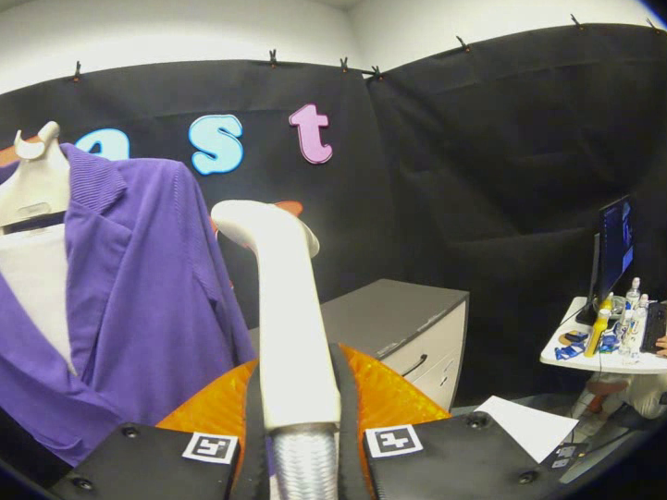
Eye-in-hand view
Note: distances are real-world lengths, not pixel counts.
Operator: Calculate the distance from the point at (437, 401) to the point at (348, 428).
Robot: 85.9 cm
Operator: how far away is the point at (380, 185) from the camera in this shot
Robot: 151.4 cm
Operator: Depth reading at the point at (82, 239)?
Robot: 25.5 cm
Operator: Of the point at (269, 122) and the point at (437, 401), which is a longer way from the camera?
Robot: the point at (269, 122)
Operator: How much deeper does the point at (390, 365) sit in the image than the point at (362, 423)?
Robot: 48.5 cm
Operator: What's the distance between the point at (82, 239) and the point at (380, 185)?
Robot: 141.4 cm
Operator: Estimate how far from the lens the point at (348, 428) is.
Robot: 7.9 cm
